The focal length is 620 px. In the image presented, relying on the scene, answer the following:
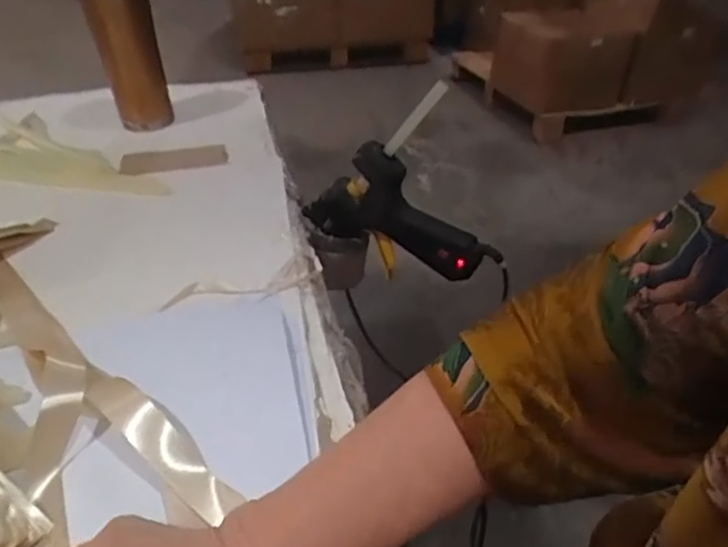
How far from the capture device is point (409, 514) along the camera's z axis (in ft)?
0.985

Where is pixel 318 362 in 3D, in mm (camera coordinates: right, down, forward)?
(-33, 65, 451)

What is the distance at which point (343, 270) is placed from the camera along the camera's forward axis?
65.4 cm

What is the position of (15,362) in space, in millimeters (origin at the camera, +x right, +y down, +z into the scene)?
(-253, 65, 449)

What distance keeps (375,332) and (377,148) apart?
1.043 metres

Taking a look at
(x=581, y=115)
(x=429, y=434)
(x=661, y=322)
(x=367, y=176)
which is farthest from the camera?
(x=581, y=115)

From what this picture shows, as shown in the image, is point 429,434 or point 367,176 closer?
point 429,434

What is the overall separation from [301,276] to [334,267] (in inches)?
4.91

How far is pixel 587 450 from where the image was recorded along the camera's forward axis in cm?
31.2

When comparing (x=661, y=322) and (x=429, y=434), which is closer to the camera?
(x=661, y=322)

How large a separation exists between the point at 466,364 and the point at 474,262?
29.9cm

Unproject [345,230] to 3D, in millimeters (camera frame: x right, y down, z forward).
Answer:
(-19, -45, 639)

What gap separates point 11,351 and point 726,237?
46.3cm

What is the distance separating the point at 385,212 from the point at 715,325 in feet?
1.281

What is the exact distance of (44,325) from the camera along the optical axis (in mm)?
484

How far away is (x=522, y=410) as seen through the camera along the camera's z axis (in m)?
0.310

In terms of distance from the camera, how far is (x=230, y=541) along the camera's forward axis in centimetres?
29.0

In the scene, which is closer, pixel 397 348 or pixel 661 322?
pixel 661 322

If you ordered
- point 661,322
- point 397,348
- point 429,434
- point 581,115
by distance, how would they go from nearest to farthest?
point 661,322 → point 429,434 → point 397,348 → point 581,115

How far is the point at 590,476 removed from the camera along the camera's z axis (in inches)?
12.56

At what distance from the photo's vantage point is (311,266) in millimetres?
541

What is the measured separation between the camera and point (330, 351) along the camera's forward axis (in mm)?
464

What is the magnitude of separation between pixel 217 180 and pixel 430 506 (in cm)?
47.9
